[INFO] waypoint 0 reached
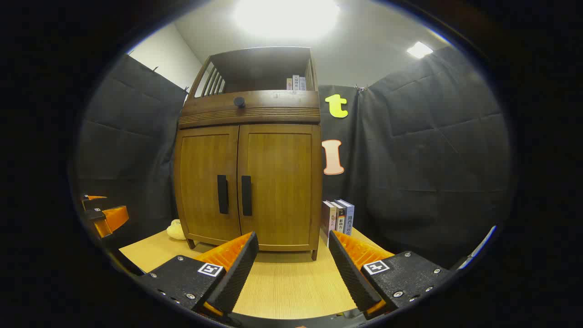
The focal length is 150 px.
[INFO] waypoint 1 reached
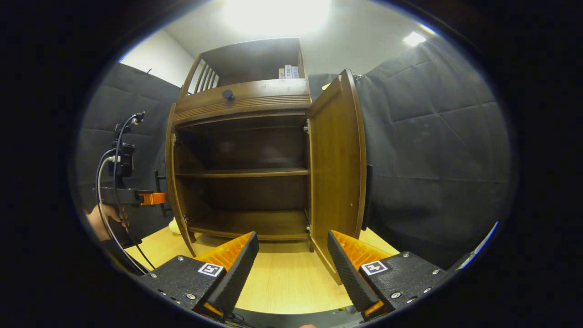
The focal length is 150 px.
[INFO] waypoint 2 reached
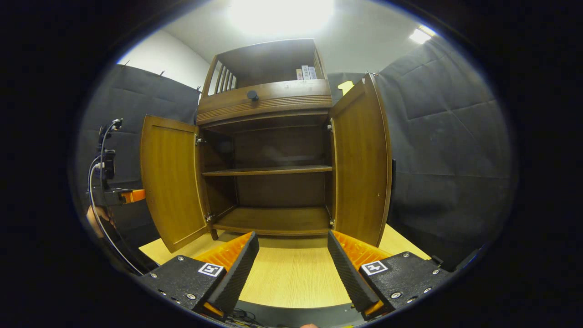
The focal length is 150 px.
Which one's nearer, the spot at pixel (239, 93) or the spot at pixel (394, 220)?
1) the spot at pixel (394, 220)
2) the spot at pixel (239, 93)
2
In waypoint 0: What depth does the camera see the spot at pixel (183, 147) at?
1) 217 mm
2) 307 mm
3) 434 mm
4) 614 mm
3
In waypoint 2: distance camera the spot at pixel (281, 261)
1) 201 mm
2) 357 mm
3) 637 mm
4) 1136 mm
2
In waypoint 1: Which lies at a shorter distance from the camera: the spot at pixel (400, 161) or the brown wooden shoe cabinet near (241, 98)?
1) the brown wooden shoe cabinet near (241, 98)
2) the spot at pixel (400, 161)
1
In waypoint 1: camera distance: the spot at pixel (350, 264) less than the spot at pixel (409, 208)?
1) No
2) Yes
2
